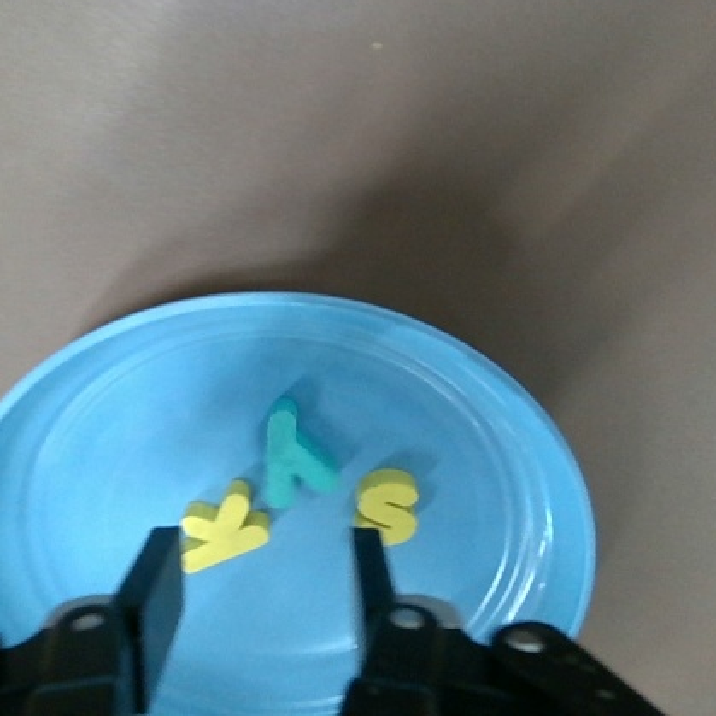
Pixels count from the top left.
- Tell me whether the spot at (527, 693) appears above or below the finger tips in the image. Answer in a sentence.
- The spot at (527, 693) appears below the finger tips in the image.
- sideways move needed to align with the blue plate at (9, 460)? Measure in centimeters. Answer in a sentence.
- The lateral move that lines the hand up with the blue plate at (9, 460) is 7.8 cm to the left.
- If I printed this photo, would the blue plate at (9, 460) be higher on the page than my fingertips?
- Yes.
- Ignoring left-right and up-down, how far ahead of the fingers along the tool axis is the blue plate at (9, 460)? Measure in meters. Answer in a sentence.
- In the pointing direction, the distance still to close between the jaws and the blue plate at (9, 460) is 0.033 m.
